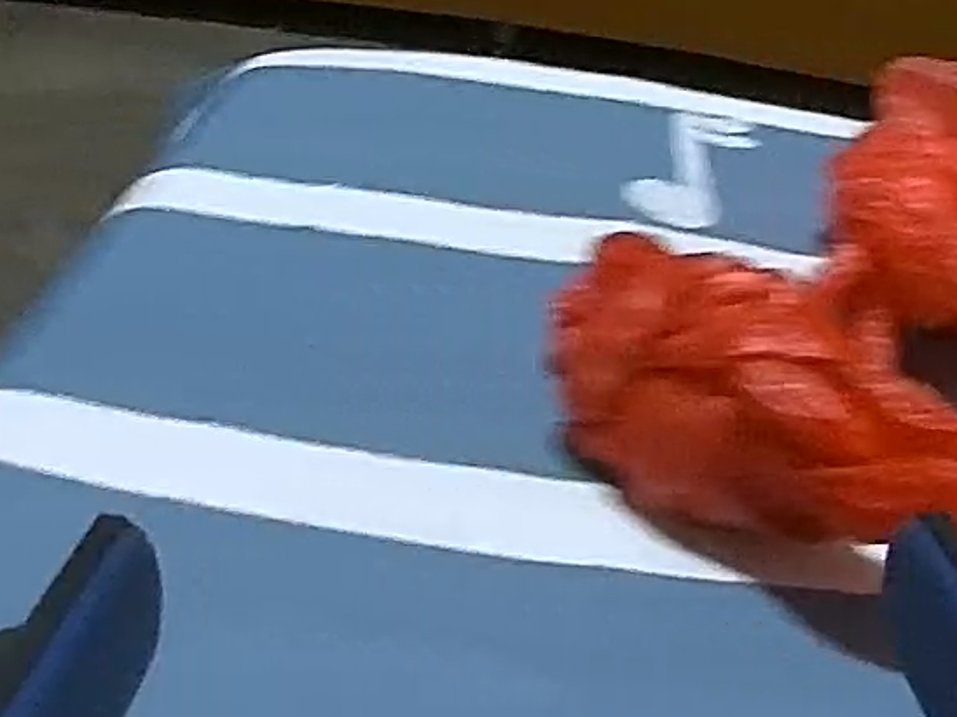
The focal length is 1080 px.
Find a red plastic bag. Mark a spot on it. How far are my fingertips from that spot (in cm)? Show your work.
Where the fingertips would meet: at (527, 537), depth ≈ 13.1 cm
Red plastic bag: at (722, 395), depth ≈ 25.1 cm
Forward = object depth - fingertip depth = 25.1 - 13.1 = 12.0 cm
Right of the fingertips ≈ 4.6 cm
Down from the fingertips ≈ -0.2 cm
Straight-line distance = √(forward² + right² + down²) = √(12.0² + 4.6² + (-0.2)²) = 12.9 cm
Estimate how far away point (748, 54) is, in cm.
172.0
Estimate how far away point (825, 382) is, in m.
0.239
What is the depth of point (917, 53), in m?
1.677
